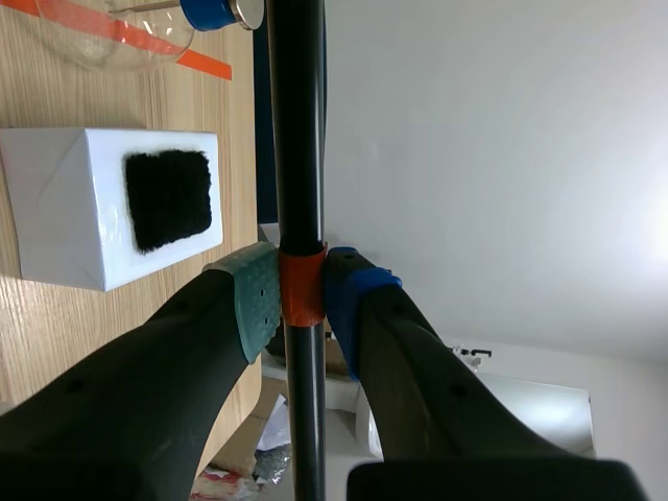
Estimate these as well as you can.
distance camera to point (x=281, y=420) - 2.08 m.
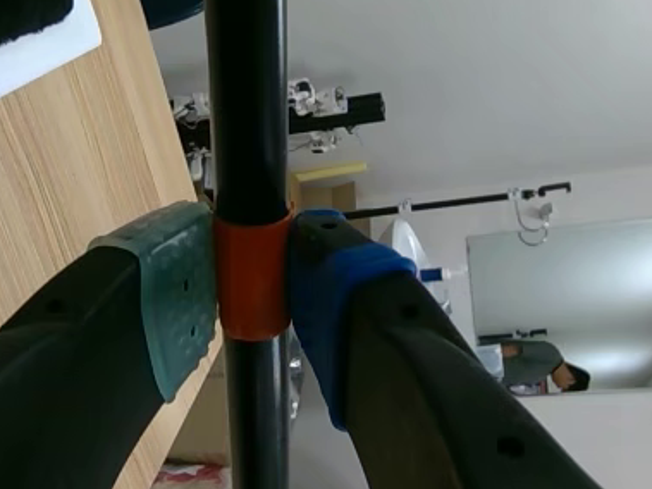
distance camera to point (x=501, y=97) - 2.09 m.
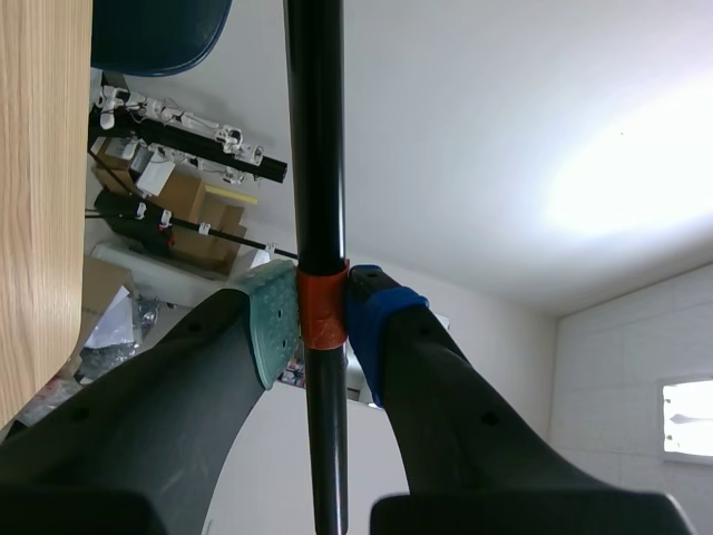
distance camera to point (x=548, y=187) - 1.66 m.
